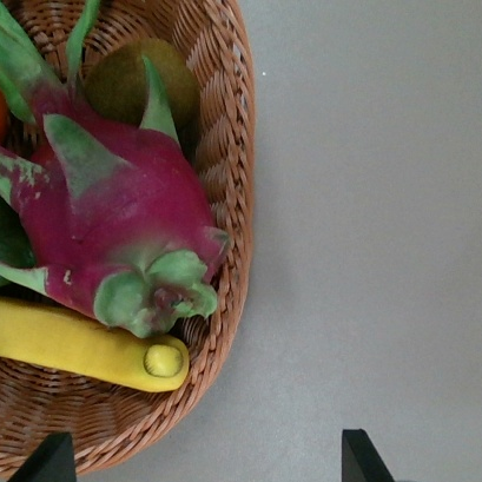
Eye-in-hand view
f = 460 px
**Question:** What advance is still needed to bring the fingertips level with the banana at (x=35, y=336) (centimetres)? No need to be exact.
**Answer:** Approximately 10 centimetres.

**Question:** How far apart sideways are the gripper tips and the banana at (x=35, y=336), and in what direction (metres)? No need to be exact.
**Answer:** Left by 0.11 metres.

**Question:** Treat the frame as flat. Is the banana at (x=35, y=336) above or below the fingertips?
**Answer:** Above.

